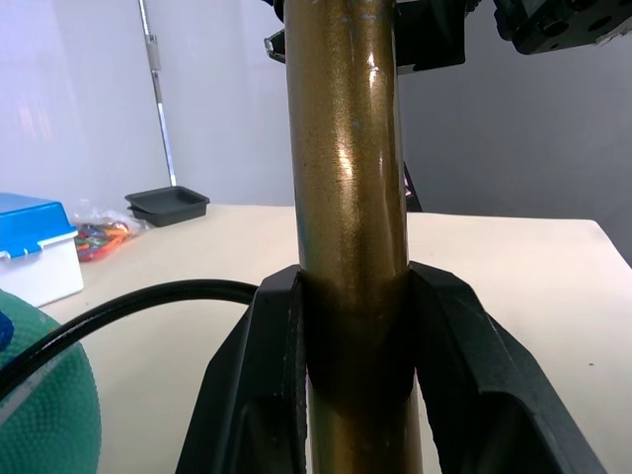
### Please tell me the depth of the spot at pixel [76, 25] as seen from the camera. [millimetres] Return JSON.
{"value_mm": 755}

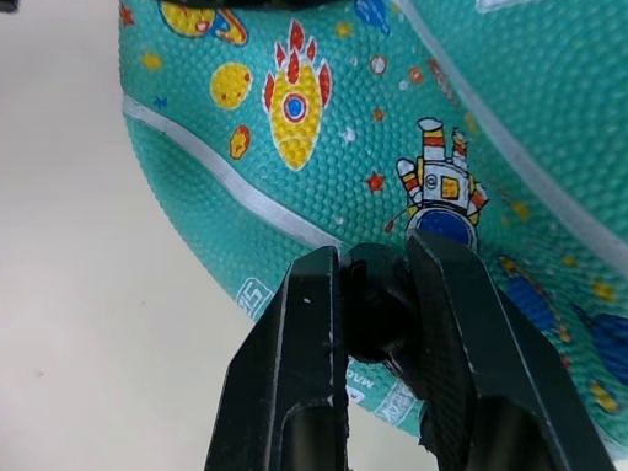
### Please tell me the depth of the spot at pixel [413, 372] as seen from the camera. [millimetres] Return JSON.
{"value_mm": 89}

